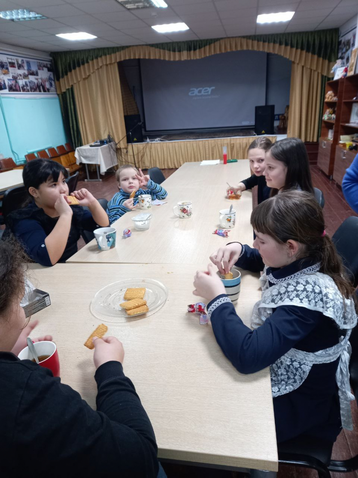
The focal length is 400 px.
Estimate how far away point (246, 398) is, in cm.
102.2
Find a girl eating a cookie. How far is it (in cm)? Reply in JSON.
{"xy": [52, 214], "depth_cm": 200.9}
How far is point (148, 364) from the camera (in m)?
1.125
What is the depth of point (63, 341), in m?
1.225
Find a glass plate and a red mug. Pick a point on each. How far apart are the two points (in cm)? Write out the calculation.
Glass plate: pixel (116, 296), depth ≈ 141.4 cm
Red mug: pixel (44, 351), depth ≈ 110.4 cm
Offset across the image ≈ 18.4 cm
Depth offset = 141.4 - 110.4 = 31.0 cm
Straight-line distance = √(offset across the image² + depth offset²) = √(18.4² + 31.0²) = 36.0 cm
